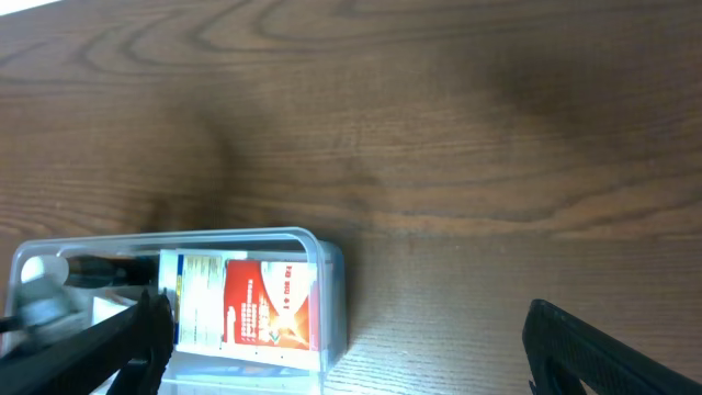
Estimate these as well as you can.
the white cap @ (42, 264) horizontal offset from tool tip (inches; positive means left) = 10.3
fingertip advance needed to reach the white cap @ (42, 264) (inches) = 6.9
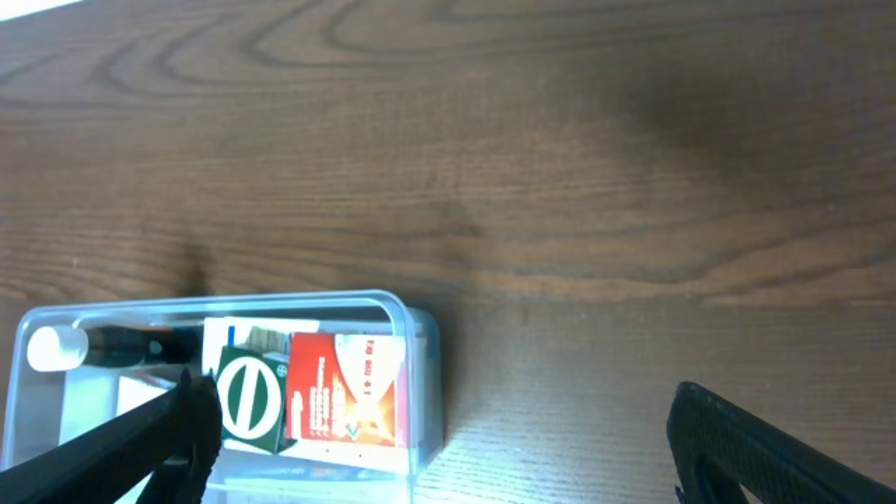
the dark green Bayer box @ (249, 373) horizontal offset from tool tip (inches; count left as positive) = 5.5
fingertip advance needed to reach the dark green Bayer box @ (249, 373) (inches) = 7.2
